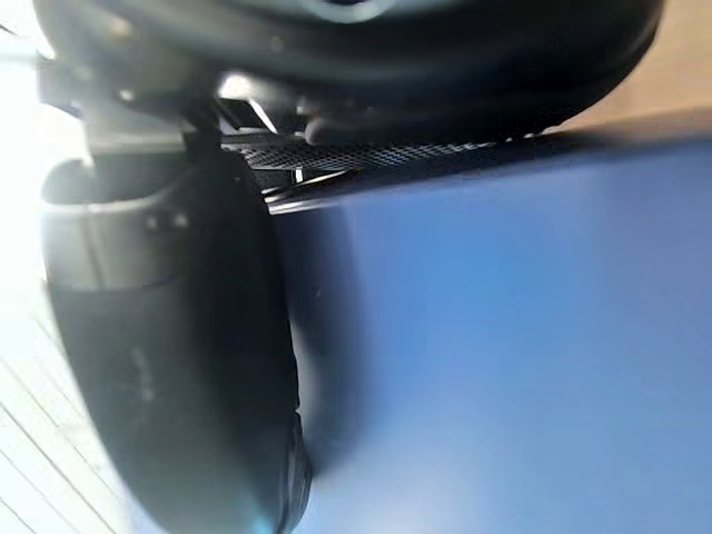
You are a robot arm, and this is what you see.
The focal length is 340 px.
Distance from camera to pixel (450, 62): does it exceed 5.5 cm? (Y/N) Y
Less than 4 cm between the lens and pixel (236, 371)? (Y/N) N
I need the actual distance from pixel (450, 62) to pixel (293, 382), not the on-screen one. Estimated: 7.8 cm.
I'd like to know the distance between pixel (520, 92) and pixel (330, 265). roughly 5.2 cm
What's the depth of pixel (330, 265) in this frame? I'd estimate 7.5 cm.
